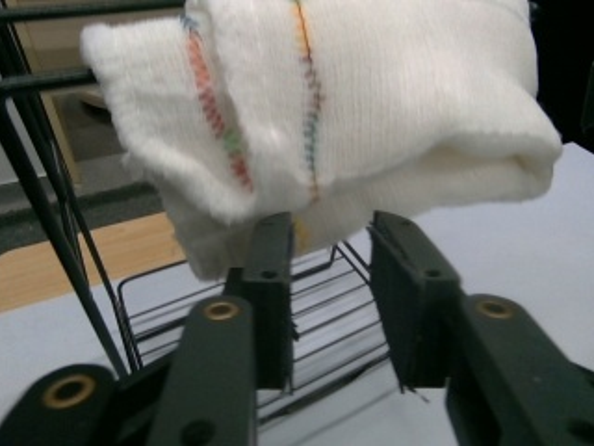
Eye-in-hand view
(1) In the actual world, point (440, 420) is how far from point (117, 220)? (in centimeters) Number only.
Solution: 119.7
(2) Looking at this photo, what's the depth of point (448, 212)? (in centimeters) Number only.
Solution: 49.4
(3) What is the depth value of point (242, 26)? (in centimeters) Number only.
Solution: 10.4
(4) Check: point (2, 194) nearer than 50 cm to camera?
Solution: no
(5) Which of point (34, 223) and point (440, 420) is at the front, depth-wise?
Solution: point (440, 420)
(6) which of point (117, 220) and point (160, 249) does the camera see from farther away
Solution: point (117, 220)
(7) Next, the distance between point (448, 212) and point (2, 194). (in centimeters) Number only.
Solution: 133.7
(8) Can you estimate how far point (160, 249) is from point (34, 223)? (in centimeters) Number only.
Solution: 104.3
